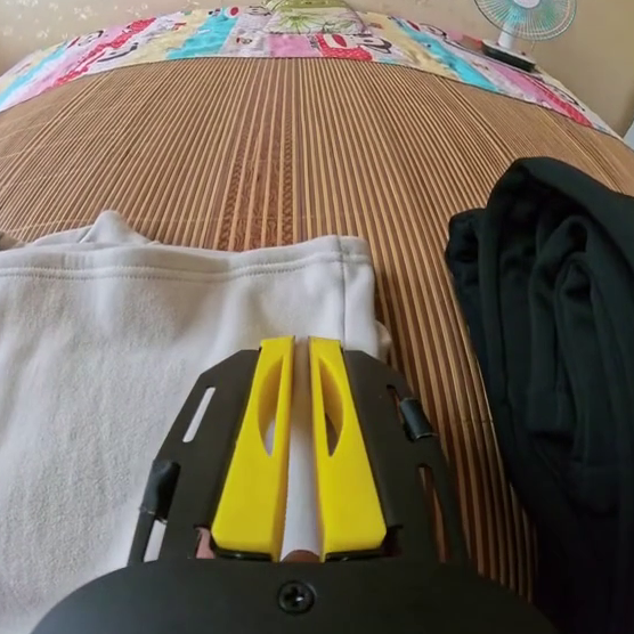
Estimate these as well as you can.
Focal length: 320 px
Q1. How far is pixel 570,468 from where the picture was taken? I need it in millimeters.
A1. 99mm

Q2. Estimate how far from the lens pixel 186,282 is. I need it in millimeters.
A2. 169mm

Q3. Looking at this photo, is pixel 229,443 or pixel 56,157 farther from where the picture was taken?
A3. Pixel 56,157

Q4. How much distance separates the camera from pixel 365,578? I need it in millimeters.
A4. 43mm

Q5. what depth is pixel 482,445 at
I need it in millimeters.
A5. 159mm

Q6. how far away is pixel 51,107 from the camera in this shot
I need it in millimeters.
A6. 367mm

